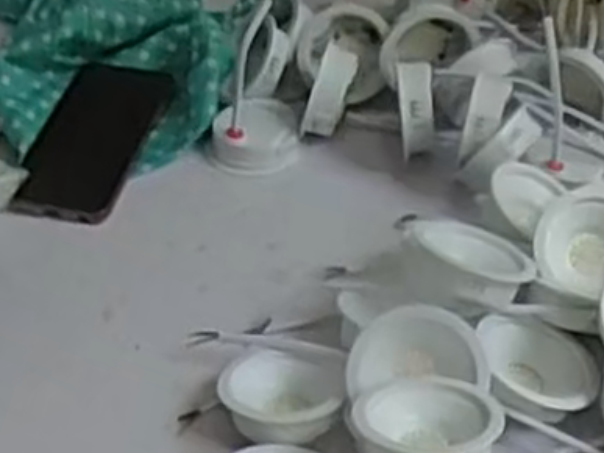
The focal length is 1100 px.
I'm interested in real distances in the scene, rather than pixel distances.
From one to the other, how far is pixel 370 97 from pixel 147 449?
1.149 feet

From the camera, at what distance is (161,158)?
2.578 ft

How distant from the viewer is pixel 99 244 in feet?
2.41

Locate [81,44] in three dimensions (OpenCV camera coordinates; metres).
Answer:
(-0.167, -0.137, 0.841)

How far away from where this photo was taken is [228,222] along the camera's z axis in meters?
0.74

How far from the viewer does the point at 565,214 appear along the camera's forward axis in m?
0.64

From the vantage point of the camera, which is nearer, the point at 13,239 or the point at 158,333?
the point at 158,333

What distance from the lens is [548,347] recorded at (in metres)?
0.61

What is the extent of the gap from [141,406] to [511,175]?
27.2 centimetres

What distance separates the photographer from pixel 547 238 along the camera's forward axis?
24.85 inches

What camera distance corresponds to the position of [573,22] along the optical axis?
2.756 feet

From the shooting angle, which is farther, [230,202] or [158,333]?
[230,202]

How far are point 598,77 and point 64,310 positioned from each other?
387mm

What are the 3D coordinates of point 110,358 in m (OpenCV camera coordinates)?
(-0.114, 0.079, 0.650)

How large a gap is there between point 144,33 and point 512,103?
0.992 feet

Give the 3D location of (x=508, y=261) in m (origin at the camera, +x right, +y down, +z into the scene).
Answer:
(0.116, 0.020, 0.617)

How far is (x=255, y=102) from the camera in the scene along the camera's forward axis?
2.582 feet

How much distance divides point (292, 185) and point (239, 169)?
0.04 metres

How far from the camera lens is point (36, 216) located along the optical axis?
29.13 inches

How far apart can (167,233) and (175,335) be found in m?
0.09
